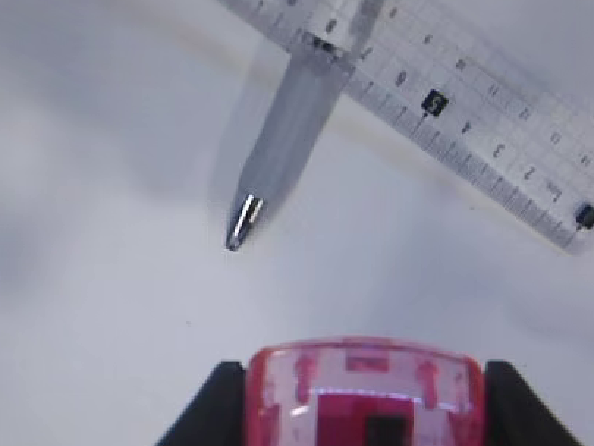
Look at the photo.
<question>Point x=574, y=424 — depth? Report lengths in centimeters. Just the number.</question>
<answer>19.1</answer>
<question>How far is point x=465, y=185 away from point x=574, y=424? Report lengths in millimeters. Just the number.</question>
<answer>74</answer>
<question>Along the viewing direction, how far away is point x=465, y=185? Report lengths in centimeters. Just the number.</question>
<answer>17.9</answer>
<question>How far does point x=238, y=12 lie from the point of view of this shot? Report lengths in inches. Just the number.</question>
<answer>6.6</answer>
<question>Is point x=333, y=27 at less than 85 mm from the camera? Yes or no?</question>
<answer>no</answer>
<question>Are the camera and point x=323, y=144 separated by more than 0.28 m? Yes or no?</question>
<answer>no</answer>
